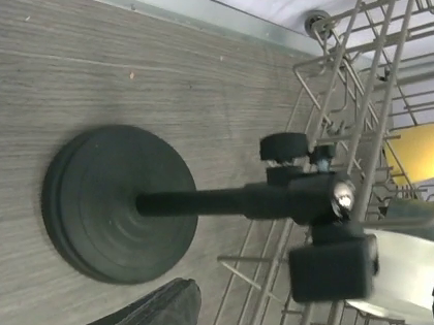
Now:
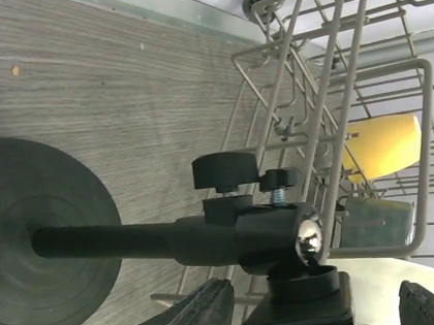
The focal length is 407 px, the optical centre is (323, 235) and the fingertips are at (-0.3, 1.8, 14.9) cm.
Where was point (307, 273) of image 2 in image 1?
[339, 222]
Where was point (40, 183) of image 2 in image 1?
[144, 159]
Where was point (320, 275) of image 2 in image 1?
[350, 224]
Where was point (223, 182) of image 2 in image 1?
[282, 153]
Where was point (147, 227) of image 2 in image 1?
[220, 192]
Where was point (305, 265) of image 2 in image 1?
[338, 216]
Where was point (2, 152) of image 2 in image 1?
[120, 134]
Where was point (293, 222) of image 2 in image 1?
[331, 183]
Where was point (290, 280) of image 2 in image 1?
[327, 225]
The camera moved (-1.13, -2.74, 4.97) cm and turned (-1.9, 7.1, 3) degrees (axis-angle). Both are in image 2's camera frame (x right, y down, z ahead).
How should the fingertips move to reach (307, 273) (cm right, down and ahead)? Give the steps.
Match in image 1: (339, 222)
Lens distortion: small
Corrected for the turn = (339, 222) rotated by (1.9, -7.1, -3) degrees = (287, 209)
Disparity in y = 209 - 273 = -64 px
Pixels from centre = 209 - 235 = -26 px
Depth = (focal length × move down - pixels from centre × move ahead) / disparity = (407 × (-2.74) - (-26) × 4.97) / (-64) = (-1115.18 - (-129.22)) / (-64) = -985.96 / (-64) = 15.4 cm
Right of the camera = (x - centre x) × depth / focal length = (307 - 323) × 15.4 / 407 = -0.6 cm
Down from the camera = (y - centre y) × depth / focal length = (273 - 235) × 15.4 / 407 = 1.4 cm
From the fingertips = (right, down, depth) - fingertips = (-0.6, 1.4, 15.4) - (-0.3, 1.8, 14.9) = (-0.3, -0.4, 0.5) cm
Would closing now pinch that exact spot? maybe
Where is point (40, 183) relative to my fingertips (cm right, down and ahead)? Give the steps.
Match in image 1: (144, 159)
Lens distortion: small
Corrected for the turn = (144, 159) rotated by (1.9, -7.1, -3) degrees = (74, 151)
Disparity in x = 74 - 40 = 34 px
Pixels from centre = 74 - 323 = -249 px
Depth = (focal length × move right - pixels from centre × move ahead) / disparity = (407 × (-1.13) - (-249) × 4.97) / 34 = (-459.91 - (-1237.53)) / 34 = 777.62 / 34 = 22.9 cm
Right of the camera ≈ -16.1 cm
Down from the camera ≈ -3.0 cm
From the fingertips = (right, down, depth) - fingertips = (-16.1, -3.0, 22.9) - (-0.3, 1.8, 14.9) = (-15.8, -4.8, 8.0) cm
Would closing now pinch that exact spot? no
